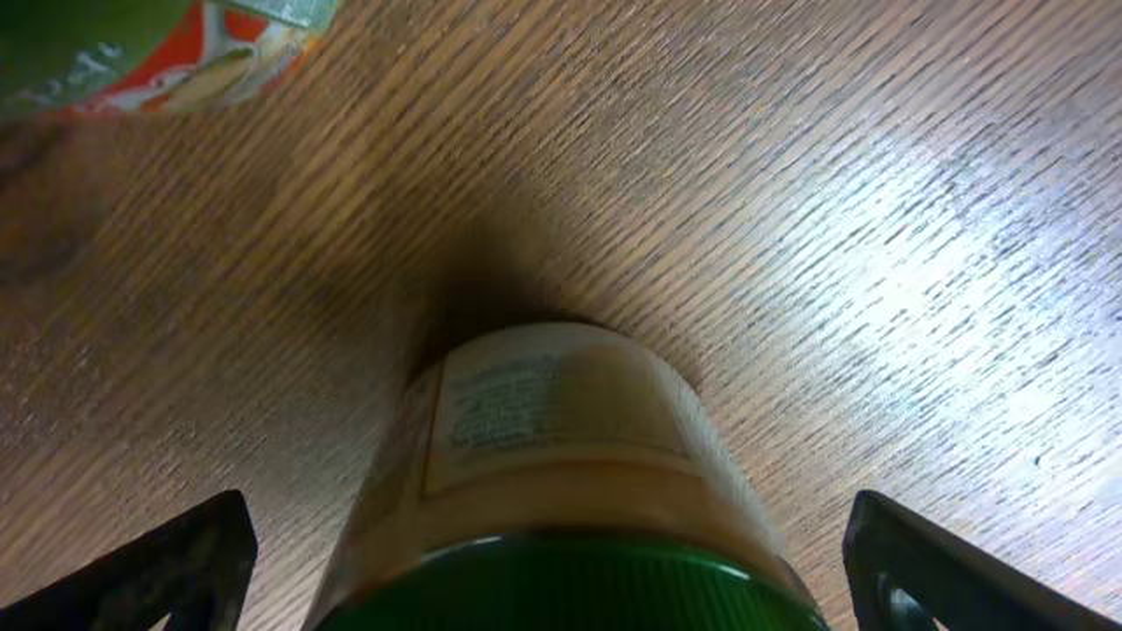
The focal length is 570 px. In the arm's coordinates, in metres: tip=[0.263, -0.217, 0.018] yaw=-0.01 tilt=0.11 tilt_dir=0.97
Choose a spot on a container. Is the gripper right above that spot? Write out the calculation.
Container: pixel (558, 510)
Spot straight below the gripper: (547, 432)
Offset right in the picture ≈ -0.001 m
Offset up in the picture ≈ 0.025 m, after correcting for the viewing angle (in raw pixels, the point is below the landing spot)
Picture right, in the arm's axes = (cos(yaw), sin(yaw)) = (cos(-0.01), sin(-0.01)) = (1.000, -0.010)
Picture up, in the arm's axes = (-sin(yaw), cos(yaw)) = (0.010, 1.000)
Move = offset right × picture right + offset up × picture up = -0.001 × (1.000, -0.010) + 0.025 × (0.010, 1.000) = (-0.001, 0.025) m
Target = tip + move = (0.263, -0.217) + (-0.001, 0.025) = (0.262, -0.192) m
Length of the move = √((-0.001)² + 0.025²) = 0.025 m
Lined up (within 0.02 m)? 0.025 ≥ 0.02, so no
